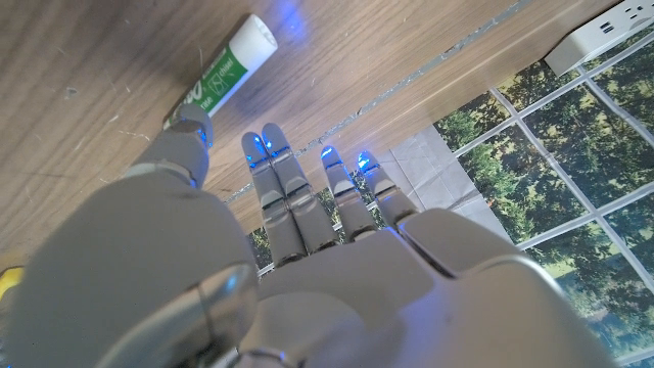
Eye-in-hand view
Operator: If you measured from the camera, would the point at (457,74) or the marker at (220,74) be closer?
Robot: The marker at (220,74)
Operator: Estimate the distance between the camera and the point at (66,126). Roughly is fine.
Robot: 130 mm
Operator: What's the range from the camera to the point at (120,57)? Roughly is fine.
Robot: 112 mm
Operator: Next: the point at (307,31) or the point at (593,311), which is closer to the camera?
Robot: The point at (307,31)
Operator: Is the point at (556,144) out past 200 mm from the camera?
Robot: Yep
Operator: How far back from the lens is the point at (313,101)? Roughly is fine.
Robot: 221 mm
